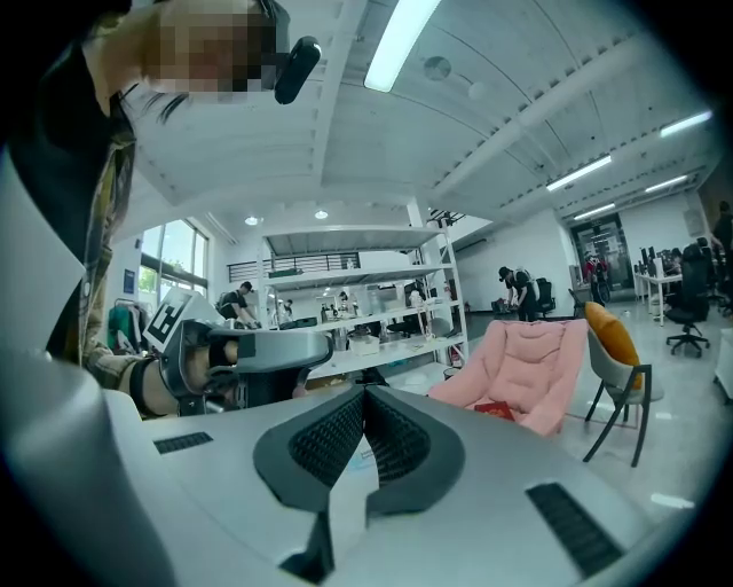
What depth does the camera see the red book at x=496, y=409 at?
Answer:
About 0.7 m
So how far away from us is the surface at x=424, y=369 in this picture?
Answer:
About 2.2 m
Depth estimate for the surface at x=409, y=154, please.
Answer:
About 1.8 m
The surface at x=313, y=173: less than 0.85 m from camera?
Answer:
No
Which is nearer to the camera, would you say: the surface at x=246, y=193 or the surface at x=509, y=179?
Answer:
The surface at x=246, y=193
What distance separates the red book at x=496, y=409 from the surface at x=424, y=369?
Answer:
About 1.5 m
